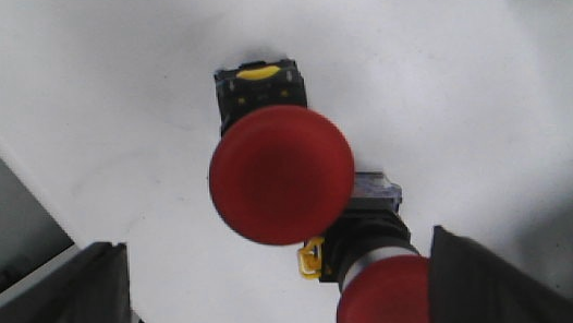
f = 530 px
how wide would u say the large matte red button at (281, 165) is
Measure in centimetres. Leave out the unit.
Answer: 3.8
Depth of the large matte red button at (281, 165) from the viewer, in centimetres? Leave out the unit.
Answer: 13.7
